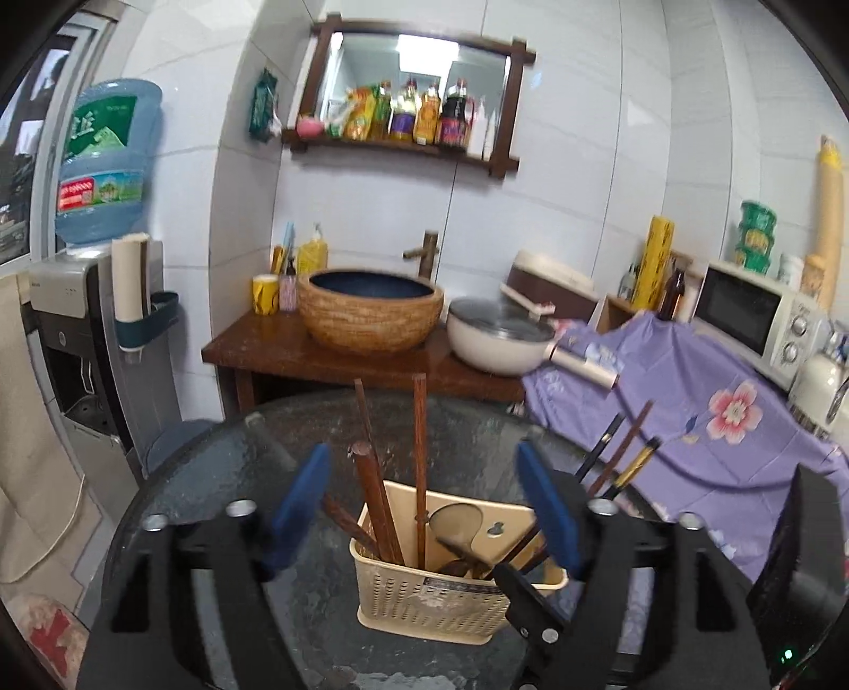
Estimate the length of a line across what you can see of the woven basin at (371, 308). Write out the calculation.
Physical size ≈ 35.5 cm
Edges: (296, 304), (439, 319)
Apparent size = √((439 − 296)² + (319 − 304)²) = 144 px
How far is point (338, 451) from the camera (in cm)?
46.4
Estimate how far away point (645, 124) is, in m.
0.838
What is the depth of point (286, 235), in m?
0.950
